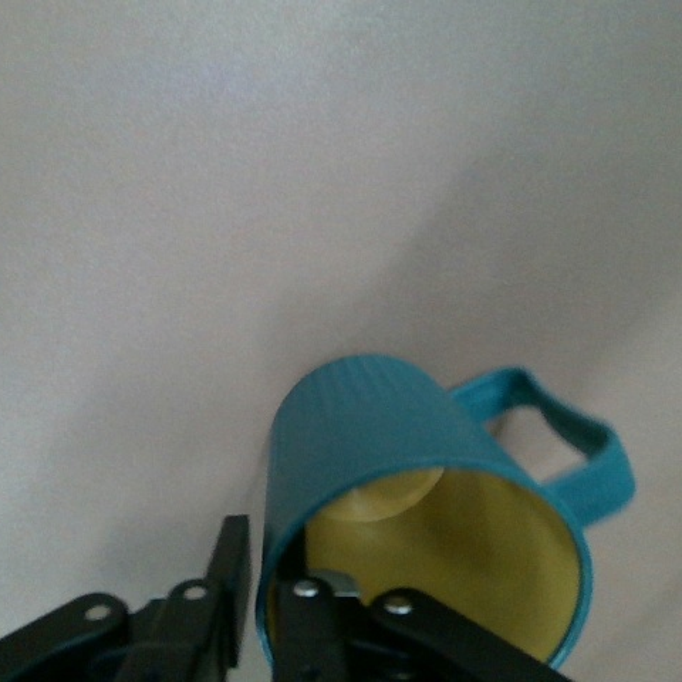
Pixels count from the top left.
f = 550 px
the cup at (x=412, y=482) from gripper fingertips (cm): 7.8
